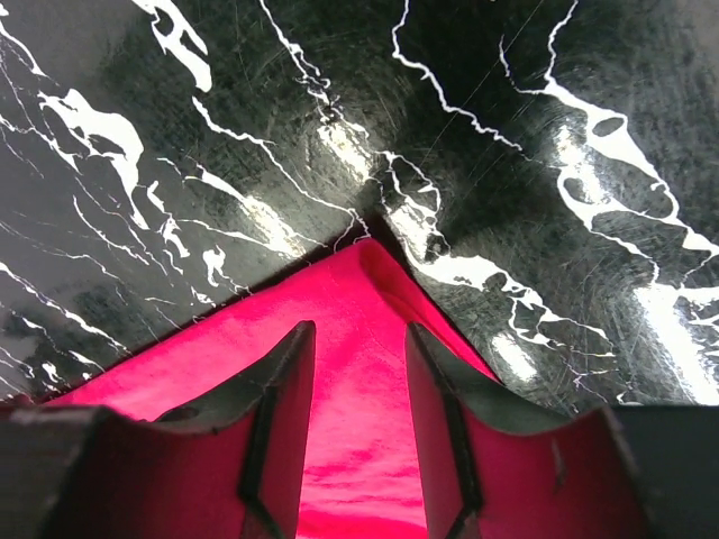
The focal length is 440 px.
Estimate the distance between the camera and point (283, 377). Round it. Answer: approximately 10 cm
Estimate the distance between the camera and point (589, 98). Round it. Answer: approximately 11 cm
Estimate the distance between the camera and point (365, 354). Round it. Answer: approximately 19 cm
